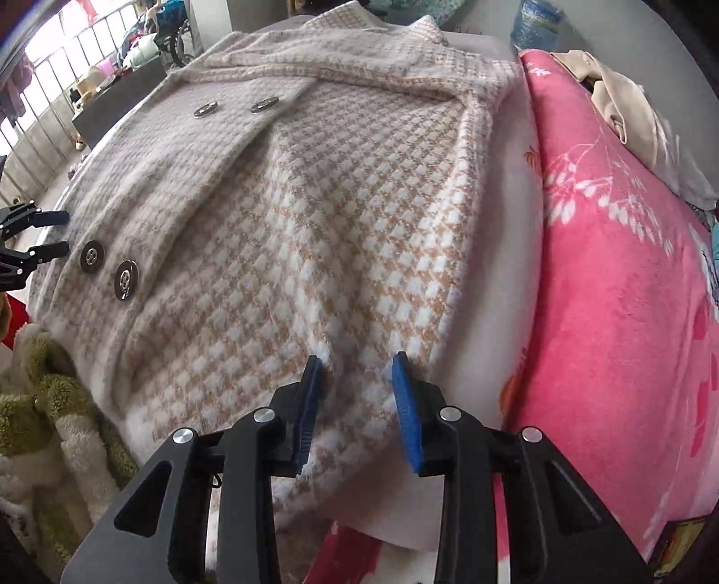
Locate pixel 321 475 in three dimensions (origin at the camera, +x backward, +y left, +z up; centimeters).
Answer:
(-9.5, 1.4, -7.2)

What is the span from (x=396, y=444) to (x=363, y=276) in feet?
0.264

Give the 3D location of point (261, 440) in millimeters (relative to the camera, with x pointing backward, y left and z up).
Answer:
(-68, 27, -41)

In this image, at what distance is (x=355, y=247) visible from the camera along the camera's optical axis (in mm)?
140

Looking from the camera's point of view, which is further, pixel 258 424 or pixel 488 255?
pixel 488 255

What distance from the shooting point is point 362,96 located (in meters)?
0.199

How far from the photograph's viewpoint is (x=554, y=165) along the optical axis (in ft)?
0.561

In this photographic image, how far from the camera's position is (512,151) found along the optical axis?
0.167 metres

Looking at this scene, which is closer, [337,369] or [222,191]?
[337,369]

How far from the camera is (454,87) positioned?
0.574 feet

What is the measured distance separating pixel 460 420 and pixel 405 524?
7.0cm

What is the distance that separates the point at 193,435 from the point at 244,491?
0.028 metres

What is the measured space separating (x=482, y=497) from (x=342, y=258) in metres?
0.116

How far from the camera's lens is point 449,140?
16.9 cm

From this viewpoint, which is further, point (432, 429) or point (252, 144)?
point (252, 144)

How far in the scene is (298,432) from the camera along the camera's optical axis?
74 millimetres

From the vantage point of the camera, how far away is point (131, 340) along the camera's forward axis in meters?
0.120
